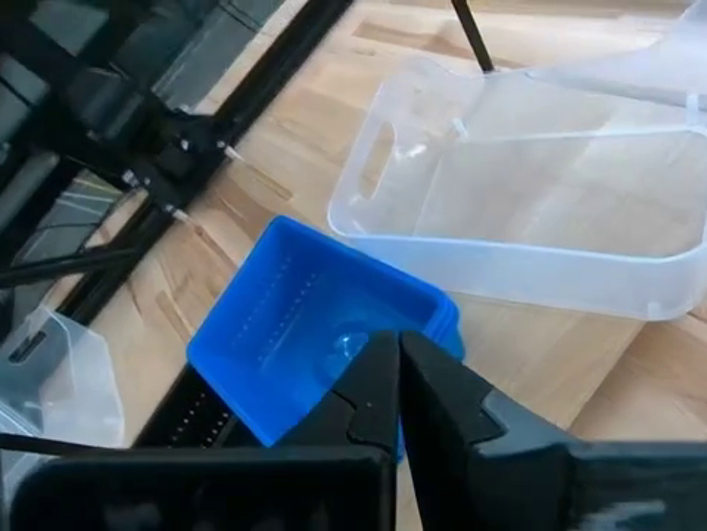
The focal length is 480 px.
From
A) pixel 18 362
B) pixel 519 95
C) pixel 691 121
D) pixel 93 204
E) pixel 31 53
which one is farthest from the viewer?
pixel 93 204

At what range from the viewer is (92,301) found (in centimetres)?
65.1

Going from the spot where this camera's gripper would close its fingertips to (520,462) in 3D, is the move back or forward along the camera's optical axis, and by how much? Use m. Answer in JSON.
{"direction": "back", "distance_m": 0.064}

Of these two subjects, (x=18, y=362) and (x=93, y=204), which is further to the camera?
(x=93, y=204)

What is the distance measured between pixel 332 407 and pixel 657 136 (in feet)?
0.999

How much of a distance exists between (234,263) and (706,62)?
445mm

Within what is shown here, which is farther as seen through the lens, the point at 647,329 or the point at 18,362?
the point at 18,362

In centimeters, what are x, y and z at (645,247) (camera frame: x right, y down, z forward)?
(16.2, -1.0, 26.3)

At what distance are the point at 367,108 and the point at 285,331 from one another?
291 mm

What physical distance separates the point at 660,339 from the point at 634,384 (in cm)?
3.1

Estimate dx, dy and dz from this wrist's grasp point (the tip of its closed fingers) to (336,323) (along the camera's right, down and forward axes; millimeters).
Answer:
(-23, 23, 234)

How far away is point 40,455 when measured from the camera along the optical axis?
11.79 inches

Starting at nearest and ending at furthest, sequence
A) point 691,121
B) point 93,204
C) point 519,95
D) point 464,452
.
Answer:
point 464,452 → point 691,121 → point 519,95 → point 93,204

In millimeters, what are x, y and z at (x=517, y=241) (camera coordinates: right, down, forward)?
(106, -16, 308)

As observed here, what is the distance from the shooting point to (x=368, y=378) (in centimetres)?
7.9

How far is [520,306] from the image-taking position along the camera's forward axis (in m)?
0.286

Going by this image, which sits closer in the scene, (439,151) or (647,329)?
(647,329)

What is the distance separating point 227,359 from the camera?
0.334 meters

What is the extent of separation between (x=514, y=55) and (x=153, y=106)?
0.421 meters

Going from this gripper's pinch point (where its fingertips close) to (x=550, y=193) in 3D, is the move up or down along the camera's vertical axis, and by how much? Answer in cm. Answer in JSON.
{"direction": "up", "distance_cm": 6.5}

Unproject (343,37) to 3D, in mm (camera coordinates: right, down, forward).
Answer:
(-13, -301, 631)

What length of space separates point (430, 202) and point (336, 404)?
1.001ft

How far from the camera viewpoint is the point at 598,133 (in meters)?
0.310

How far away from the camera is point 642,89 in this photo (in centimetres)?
30.7

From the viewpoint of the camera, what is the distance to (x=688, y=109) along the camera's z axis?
28.4cm

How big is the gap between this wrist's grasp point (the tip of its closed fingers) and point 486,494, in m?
0.056

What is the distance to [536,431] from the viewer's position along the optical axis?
6.2 centimetres
